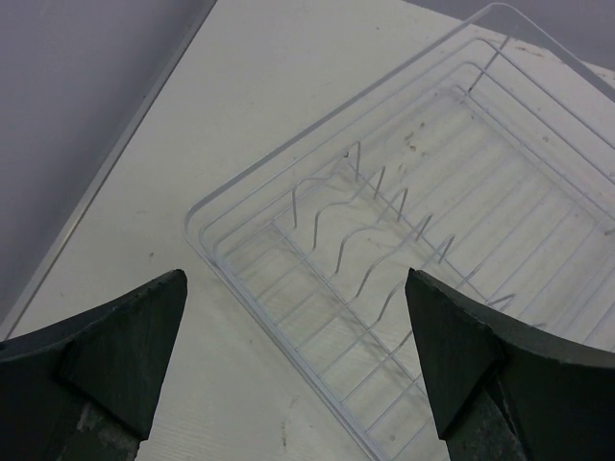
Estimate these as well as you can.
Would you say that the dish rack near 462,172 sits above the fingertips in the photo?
Yes
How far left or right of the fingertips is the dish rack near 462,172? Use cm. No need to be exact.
Right: 19 centimeters
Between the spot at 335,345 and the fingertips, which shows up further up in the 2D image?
The fingertips
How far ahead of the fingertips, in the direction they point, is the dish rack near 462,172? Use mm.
267 millimeters
